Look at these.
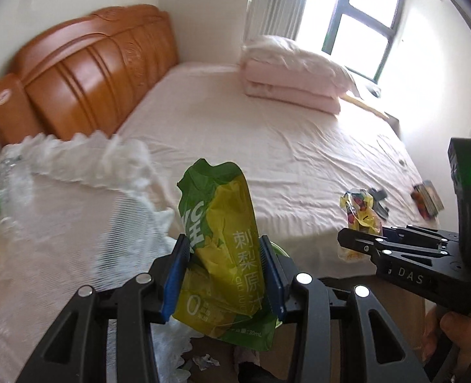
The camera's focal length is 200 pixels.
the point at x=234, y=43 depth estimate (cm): 131.9
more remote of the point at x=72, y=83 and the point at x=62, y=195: point at x=72, y=83
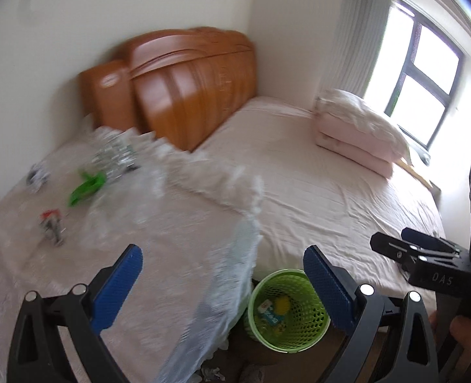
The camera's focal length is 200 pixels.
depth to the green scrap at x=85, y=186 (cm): 29.2
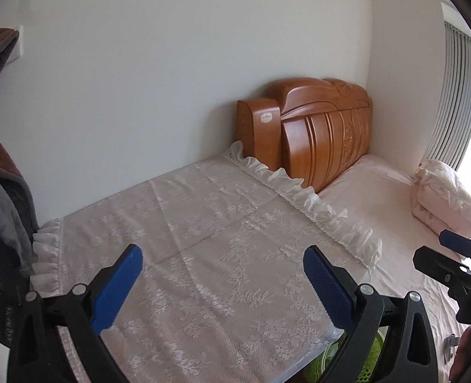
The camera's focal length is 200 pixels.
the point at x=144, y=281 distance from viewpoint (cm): 31.5
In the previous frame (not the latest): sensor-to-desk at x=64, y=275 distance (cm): 20.7
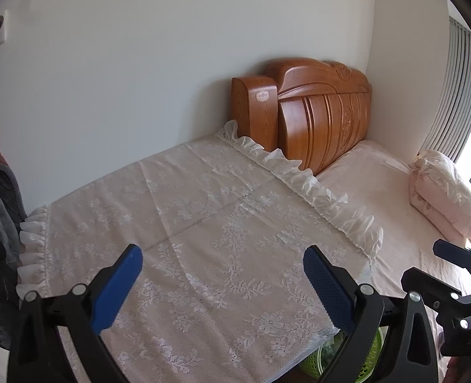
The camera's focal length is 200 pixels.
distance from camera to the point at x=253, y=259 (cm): 33.1
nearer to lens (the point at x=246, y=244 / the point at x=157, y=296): point at x=157, y=296
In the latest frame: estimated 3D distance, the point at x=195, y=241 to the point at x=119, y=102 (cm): 39.1
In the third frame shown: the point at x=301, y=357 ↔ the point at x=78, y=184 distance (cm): 64.3
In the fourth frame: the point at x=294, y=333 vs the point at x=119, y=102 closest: point at x=294, y=333
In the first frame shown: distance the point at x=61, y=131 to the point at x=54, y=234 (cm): 47.0
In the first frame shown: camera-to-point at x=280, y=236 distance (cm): 58.7
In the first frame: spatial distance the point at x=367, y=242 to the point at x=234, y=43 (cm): 172.8
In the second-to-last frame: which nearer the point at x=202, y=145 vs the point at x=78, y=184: point at x=78, y=184
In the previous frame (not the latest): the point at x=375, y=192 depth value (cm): 107.8
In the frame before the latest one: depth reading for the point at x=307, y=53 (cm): 73.8
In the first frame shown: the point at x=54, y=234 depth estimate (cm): 18.4
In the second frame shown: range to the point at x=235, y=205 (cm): 35.6
